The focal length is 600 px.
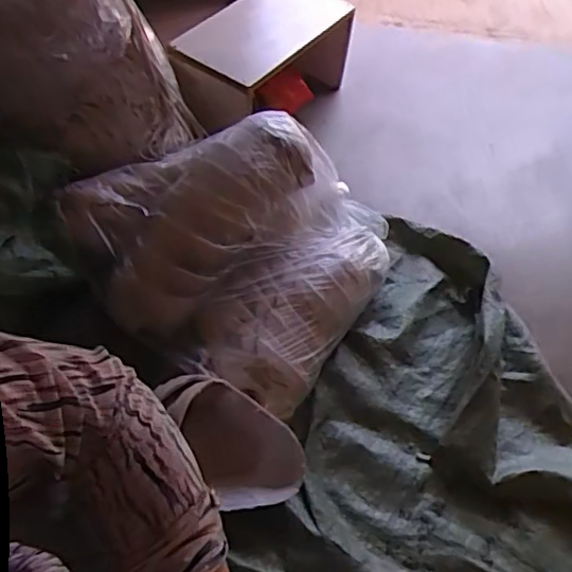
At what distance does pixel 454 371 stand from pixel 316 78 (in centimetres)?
84.4

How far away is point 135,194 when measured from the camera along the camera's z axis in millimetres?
1044

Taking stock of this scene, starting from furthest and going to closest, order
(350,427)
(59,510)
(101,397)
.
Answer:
(350,427)
(59,510)
(101,397)

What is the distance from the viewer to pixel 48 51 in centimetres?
88.2

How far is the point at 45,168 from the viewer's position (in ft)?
3.341

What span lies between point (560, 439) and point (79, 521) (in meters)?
0.777

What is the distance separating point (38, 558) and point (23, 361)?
23.1 cm

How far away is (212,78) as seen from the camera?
1.203m

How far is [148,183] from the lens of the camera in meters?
1.053

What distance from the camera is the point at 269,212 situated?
41.27 inches

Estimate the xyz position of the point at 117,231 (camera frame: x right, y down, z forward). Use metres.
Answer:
(-0.283, -0.091, 1.012)

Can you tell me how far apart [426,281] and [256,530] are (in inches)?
22.21

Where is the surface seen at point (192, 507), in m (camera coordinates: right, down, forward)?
(-0.056, 0.133, 0.363)

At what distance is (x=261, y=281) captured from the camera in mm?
1017

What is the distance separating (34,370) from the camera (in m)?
0.322

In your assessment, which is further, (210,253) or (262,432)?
(210,253)

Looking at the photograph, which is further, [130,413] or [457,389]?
[457,389]

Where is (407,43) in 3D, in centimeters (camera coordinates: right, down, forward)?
(34.8, -69.5, 173.5)

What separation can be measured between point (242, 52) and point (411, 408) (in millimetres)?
749

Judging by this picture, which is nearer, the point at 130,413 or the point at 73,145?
the point at 130,413

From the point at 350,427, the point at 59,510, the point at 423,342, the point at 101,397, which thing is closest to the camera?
the point at 101,397

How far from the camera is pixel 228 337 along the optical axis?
983 mm

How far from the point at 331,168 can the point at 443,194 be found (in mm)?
330
